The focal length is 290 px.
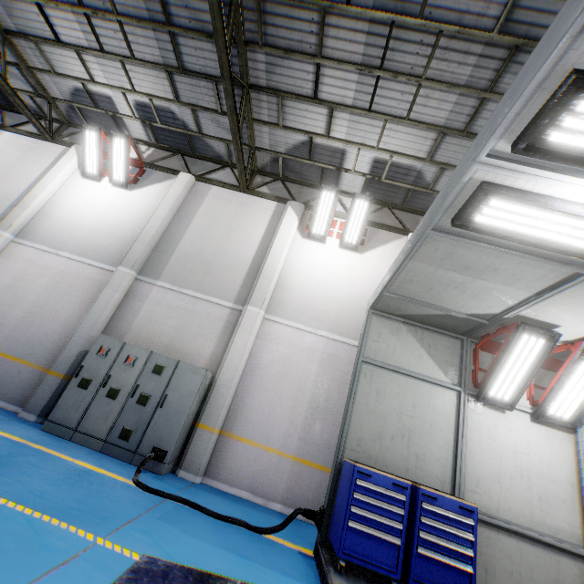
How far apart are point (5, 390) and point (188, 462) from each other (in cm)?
491

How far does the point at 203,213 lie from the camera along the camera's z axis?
946 cm

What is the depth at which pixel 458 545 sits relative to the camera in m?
3.74

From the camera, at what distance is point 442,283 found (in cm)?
462

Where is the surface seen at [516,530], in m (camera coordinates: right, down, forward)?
(3.48, 3.69, 4.52)

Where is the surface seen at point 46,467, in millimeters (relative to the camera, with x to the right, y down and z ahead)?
(-3618, 2594, 4312)

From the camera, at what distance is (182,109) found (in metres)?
9.12

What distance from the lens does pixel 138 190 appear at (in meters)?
9.80

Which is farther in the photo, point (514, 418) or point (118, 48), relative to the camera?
point (118, 48)

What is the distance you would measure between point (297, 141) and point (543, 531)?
10.1m

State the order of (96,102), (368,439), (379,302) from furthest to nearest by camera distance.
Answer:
1. (96,102)
2. (379,302)
3. (368,439)

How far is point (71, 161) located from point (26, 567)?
37.8 ft

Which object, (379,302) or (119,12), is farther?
(119,12)

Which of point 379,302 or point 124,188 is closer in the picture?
point 379,302

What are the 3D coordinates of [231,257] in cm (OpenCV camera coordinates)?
(-182, -103, 878)

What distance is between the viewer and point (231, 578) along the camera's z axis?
2889 mm

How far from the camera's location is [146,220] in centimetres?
928

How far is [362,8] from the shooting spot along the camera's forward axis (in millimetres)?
5781

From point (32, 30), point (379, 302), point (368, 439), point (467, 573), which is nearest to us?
point (467, 573)

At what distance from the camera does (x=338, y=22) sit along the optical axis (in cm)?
610

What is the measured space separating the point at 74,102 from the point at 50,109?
1.04 meters

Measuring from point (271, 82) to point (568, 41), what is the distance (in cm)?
726

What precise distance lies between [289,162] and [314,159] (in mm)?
893
